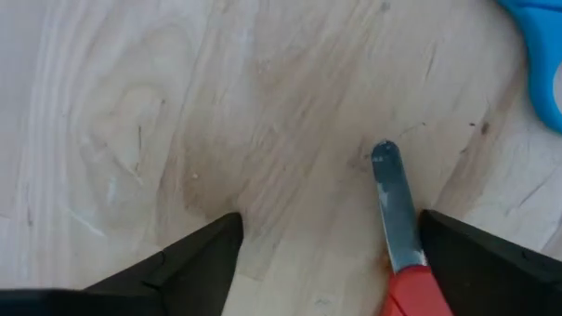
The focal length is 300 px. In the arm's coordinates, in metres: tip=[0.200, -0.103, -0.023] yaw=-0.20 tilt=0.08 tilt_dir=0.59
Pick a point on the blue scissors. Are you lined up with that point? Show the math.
Blue scissors: at (554, 19)
Spot straight below the gripper: (327, 221)
Gap right in the picture ≈ 0.057 m
Gap up in the picture ≈ 0.065 m
Picture right, in the arm's axes = (cos(yaw), sin(yaw)) = (cos(-0.20), sin(-0.20)) = (0.980, -0.199)
Picture up, in the arm's axes = (-sin(yaw), cos(yaw)) = (0.199, 0.980)
Move = gap right × picture right + gap up × picture up = 0.057 × (0.980, -0.199) + 0.065 × (0.199, 0.980) = (0.069, 0.052) m
New position = tip + move = (0.200, -0.103) + (0.069, 0.052) = (0.269, -0.051) m
Length of the move = √(0.069² + 0.052²) = 0.086 m
Lined up (within 0.02 m)? 0.086 ≥ 0.02, so no
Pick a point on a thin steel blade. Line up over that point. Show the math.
Thin steel blade: at (397, 207)
Spot straight below the gripper: (327, 221)
Gap right in the picture ≈ 0.020 m
Gap up in the picture ≈ 0.011 m
Picture right, in the arm's axes = (cos(yaw), sin(yaw)) = (cos(-0.20), sin(-0.20)) = (0.980, -0.199)
Picture up, in the arm's axes = (-sin(yaw), cos(yaw)) = (0.199, 0.980)
Move = gap right × picture right + gap up × picture up = 0.020 × (0.980, -0.199) + 0.011 × (0.199, 0.980) = (0.022, 0.007) m
New position = tip + move = (0.200, -0.103) + (0.022, 0.007) = (0.222, -0.096) m
Length of the move = √(0.022² + 0.007²) = 0.023 m
Lined up to begin with (within 0.02 m)? 0.023 ≥ 0.02, so no
